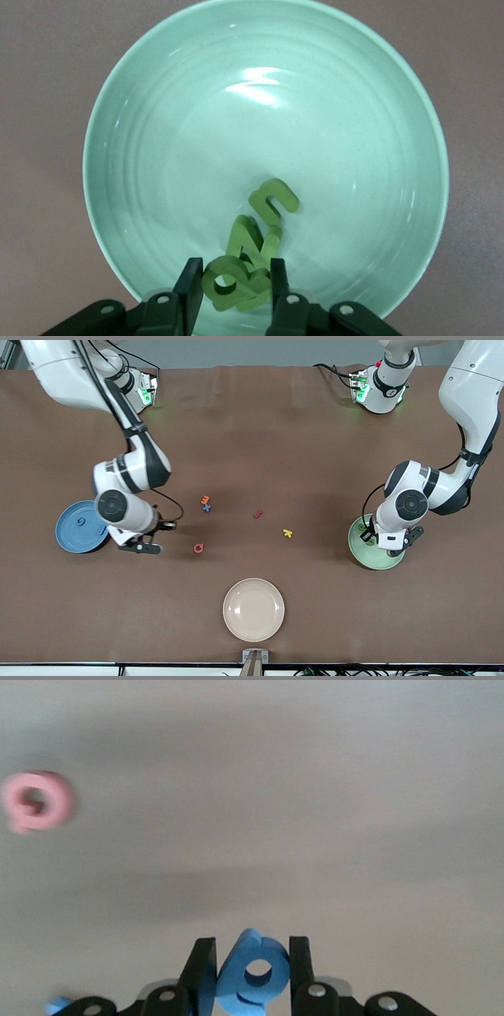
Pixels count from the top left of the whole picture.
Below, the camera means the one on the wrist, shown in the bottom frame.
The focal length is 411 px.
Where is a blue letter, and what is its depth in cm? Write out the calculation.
Location: (252, 976)
Endpoints: (224, 962), (281, 993)
Apparent size = √((281 - 224)² + (993 - 962)²) = 65 px
Actual size ≈ 2.4 cm
Distance from the camera = focal length × actual size / apparent size = 411 × 2.4 / 65 = 15.2 cm
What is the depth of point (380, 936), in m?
0.26
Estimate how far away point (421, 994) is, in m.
0.28
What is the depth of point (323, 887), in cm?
25.3
